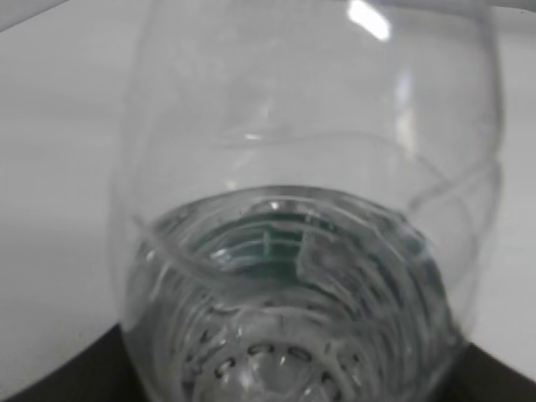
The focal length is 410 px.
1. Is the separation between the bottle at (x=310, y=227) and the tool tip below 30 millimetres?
no
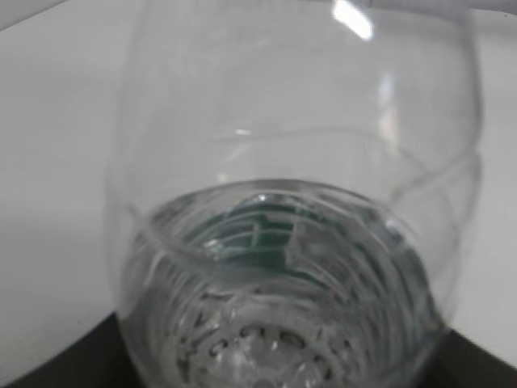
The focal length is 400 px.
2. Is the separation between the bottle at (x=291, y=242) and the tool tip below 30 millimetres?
no
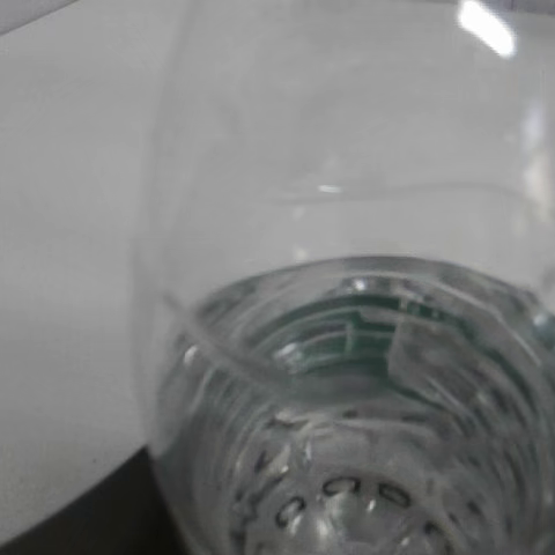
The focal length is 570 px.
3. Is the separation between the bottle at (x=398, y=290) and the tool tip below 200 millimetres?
yes
